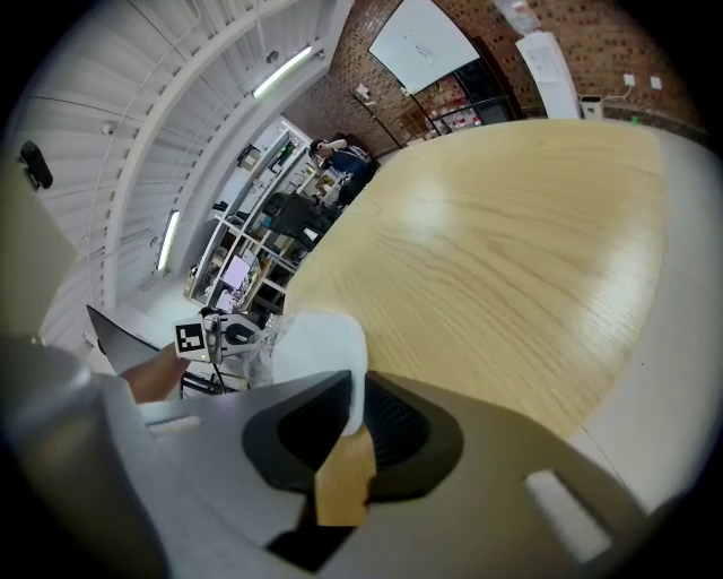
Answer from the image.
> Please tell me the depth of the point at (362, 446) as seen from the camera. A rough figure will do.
11 cm
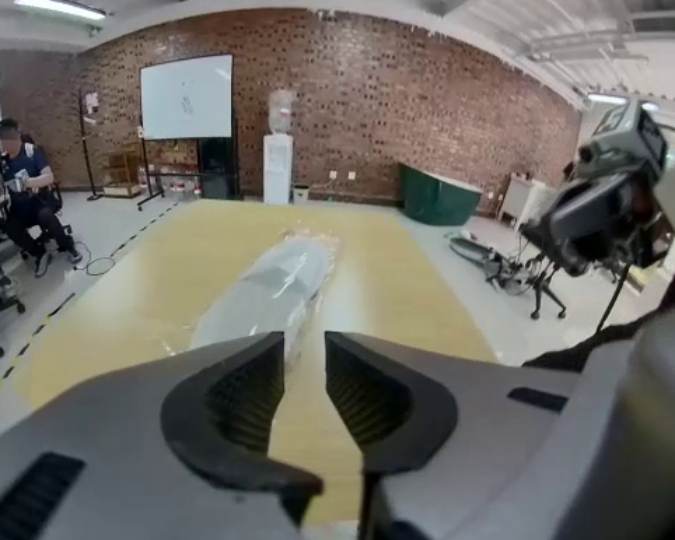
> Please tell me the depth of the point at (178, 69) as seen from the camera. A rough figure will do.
117 cm
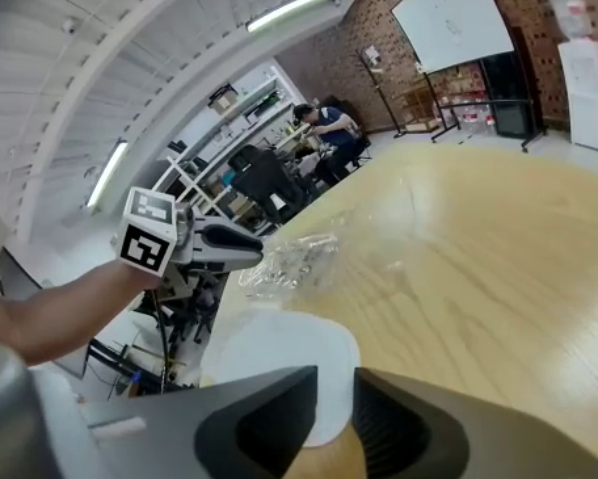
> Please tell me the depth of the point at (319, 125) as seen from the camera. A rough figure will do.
219 cm
